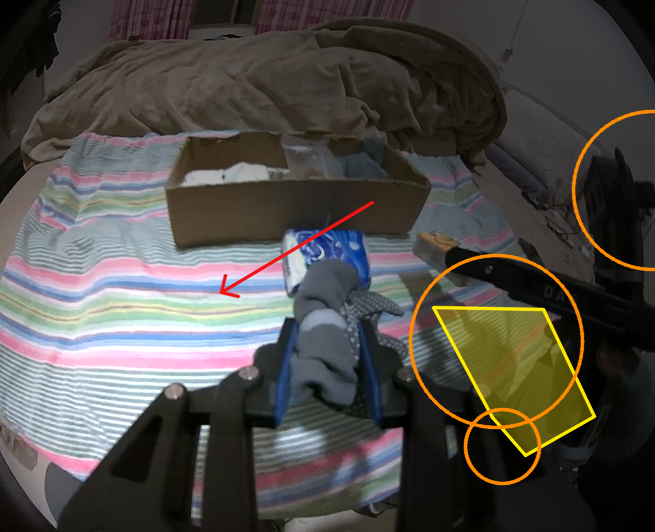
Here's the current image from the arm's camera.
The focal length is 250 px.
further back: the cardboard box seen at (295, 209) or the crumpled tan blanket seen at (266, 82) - The crumpled tan blanket.
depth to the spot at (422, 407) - 60 millimetres.
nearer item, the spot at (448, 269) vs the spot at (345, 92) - The spot at (448, 269).
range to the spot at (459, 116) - 451 millimetres.
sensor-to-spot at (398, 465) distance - 150 millimetres.
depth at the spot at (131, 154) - 263 millimetres.
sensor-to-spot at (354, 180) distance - 203 millimetres.
